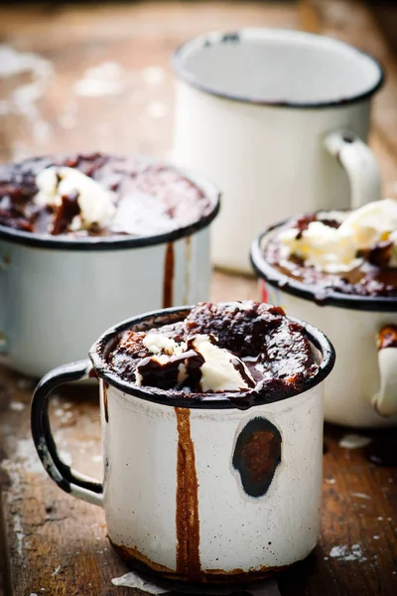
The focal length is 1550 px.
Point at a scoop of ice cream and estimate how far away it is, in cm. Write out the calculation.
Location: (192, 366)
Edge pixels: (142, 359), (250, 373)
Apparent span = sqrt((250 - 142)**2 + (373 - 359)**2) = 109 px
Actual span ~ 3.8 cm
Depth = focal length * actual span / apparent span = 1550 * 3.8 / 109 = 54.0 cm
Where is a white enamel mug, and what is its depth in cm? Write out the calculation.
Location: (198, 469)
Edge pixels: (32, 415), (318, 508)
Apparent span = sqrt((318 - 32)**2 + (508 - 415)**2) = 301 px
Actual span ~ 10.5 cm
Depth = focal length * actual span / apparent span = 1550 * 10.5 / 301 = 54.1 cm
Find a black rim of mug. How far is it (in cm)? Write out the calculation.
Location: (197, 398)
Edge pixels: (91, 361), (330, 371)
Apparent span = sqrt((330 - 91)**2 + (371 - 361)**2) = 239 px
Actual span ~ 8.5 cm
Depth = focal length * actual span / apparent span = 1550 * 8.5 / 239 = 55.1 cm
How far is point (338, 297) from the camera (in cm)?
62.8
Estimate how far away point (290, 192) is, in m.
0.78
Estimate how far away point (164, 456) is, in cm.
53.7
